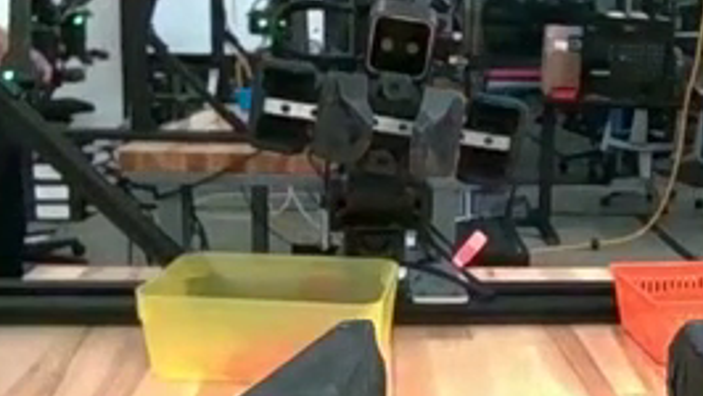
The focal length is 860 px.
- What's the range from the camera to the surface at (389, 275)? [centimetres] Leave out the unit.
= 72.0
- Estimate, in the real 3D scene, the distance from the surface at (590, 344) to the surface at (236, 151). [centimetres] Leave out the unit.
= 125.7
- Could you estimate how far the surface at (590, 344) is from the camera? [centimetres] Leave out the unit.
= 71.4
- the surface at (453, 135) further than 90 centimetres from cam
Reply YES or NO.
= NO
